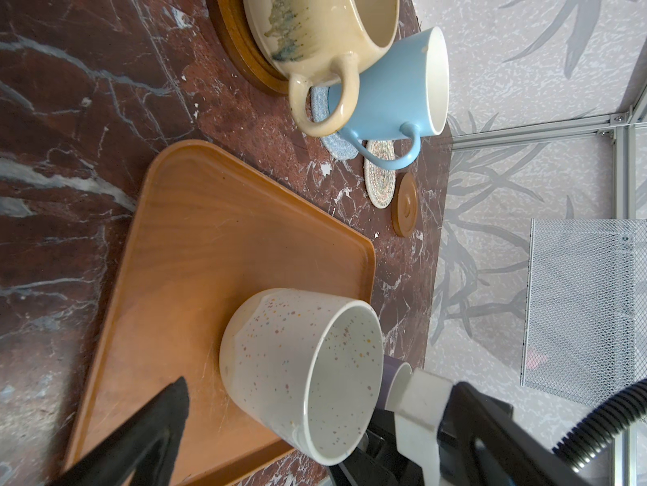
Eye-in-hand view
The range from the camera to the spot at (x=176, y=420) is 3 inches.
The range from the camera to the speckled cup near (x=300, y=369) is 6 inches.
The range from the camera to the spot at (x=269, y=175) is 9 inches.
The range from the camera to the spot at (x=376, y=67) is 10 inches.
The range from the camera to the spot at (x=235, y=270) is 8 inches.
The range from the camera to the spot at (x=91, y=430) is 6 inches.
